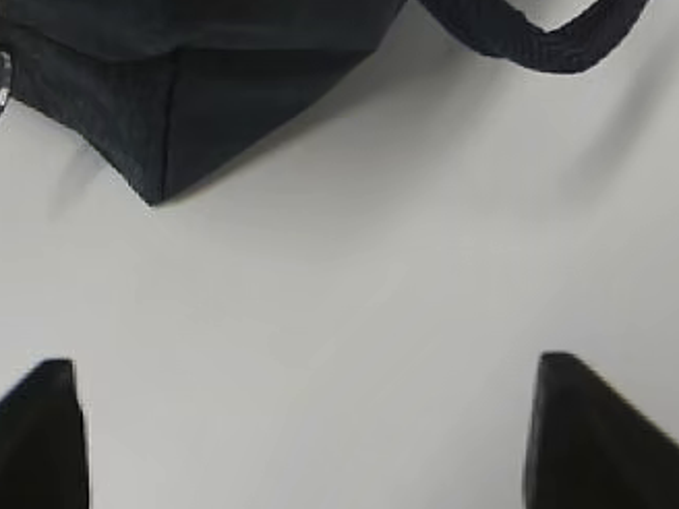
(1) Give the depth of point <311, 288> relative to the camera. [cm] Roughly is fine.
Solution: 36
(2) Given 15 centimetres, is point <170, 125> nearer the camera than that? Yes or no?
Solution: No.
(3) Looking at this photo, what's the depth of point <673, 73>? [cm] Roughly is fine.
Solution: 39
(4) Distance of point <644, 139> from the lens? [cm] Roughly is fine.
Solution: 38
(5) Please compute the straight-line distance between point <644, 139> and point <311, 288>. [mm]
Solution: 137
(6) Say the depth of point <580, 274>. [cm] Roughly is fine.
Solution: 37
